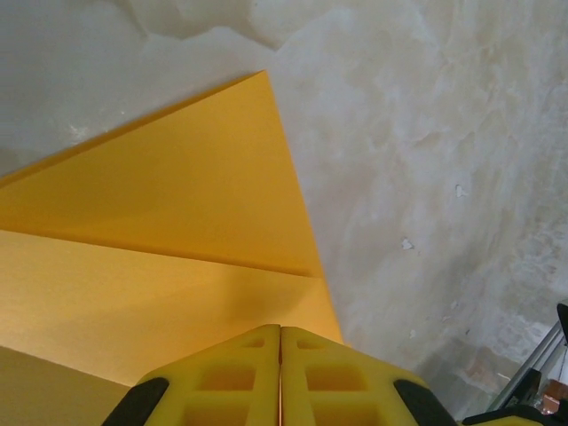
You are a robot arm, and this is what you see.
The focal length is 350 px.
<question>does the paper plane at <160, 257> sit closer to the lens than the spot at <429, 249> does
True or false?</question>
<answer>true</answer>
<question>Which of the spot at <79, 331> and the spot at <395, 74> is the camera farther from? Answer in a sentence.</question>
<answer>Measured from the camera, the farther of the spot at <79, 331> and the spot at <395, 74> is the spot at <395, 74>.</answer>
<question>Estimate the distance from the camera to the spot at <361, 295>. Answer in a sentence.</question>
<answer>Along the camera's viewing axis, the spot at <361, 295> is 142 mm out.</answer>
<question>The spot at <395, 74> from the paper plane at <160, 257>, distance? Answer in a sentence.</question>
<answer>Measured in 3D, the distance from the spot at <395, 74> to the paper plane at <160, 257> is 103 mm.</answer>
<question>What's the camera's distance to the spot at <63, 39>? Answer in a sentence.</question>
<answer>Measured from the camera, the spot at <63, 39> is 62 mm away.</answer>
